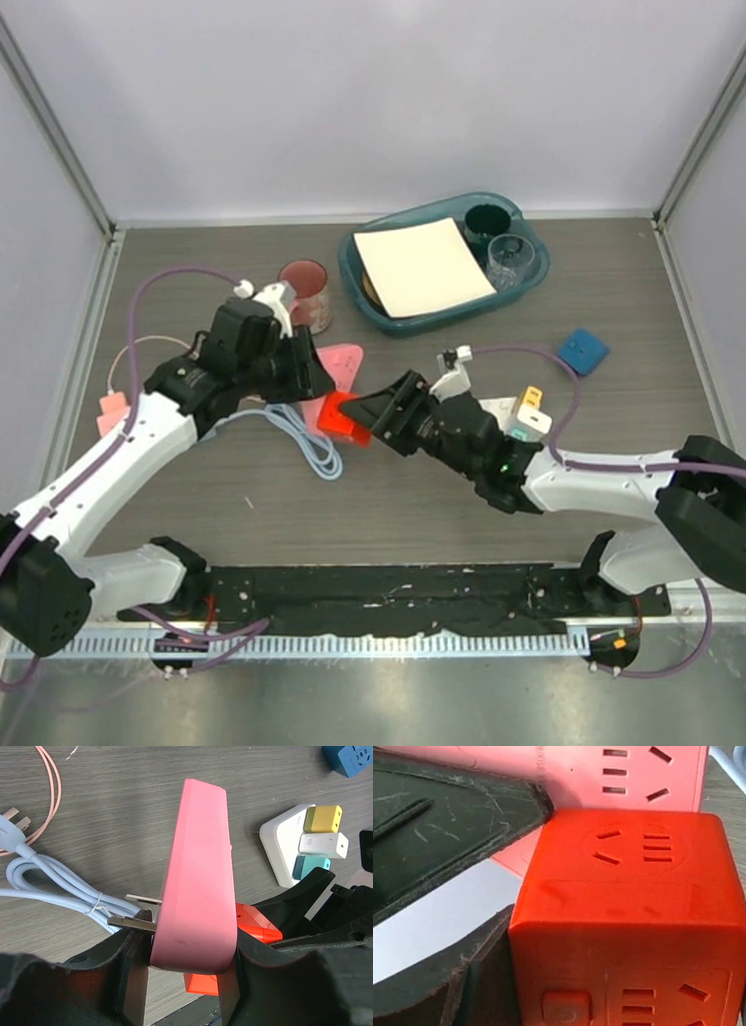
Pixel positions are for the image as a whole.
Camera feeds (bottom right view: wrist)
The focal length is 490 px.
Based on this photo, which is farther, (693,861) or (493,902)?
(493,902)

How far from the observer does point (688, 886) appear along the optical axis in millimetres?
121

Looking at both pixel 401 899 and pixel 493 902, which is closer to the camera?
pixel 401 899

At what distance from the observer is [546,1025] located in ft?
0.420

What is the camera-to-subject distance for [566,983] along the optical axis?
121mm

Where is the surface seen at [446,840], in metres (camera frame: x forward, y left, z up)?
(0.164, 0.035, 0.015)

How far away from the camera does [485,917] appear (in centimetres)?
71.3

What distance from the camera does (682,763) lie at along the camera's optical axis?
143 mm

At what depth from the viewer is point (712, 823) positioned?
0.476ft

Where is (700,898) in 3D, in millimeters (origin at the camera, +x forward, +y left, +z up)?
(116, -34, -3)

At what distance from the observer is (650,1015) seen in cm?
12.3

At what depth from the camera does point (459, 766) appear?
0.159 m

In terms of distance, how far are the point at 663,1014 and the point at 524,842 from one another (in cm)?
7.5

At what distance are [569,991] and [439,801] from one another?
0.074 metres

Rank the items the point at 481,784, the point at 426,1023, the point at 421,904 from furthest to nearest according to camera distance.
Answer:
the point at 421,904, the point at 481,784, the point at 426,1023

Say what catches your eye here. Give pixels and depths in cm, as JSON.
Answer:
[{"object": "red cube", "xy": [634, 941], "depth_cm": 11.3}]

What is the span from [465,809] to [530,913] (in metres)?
0.056
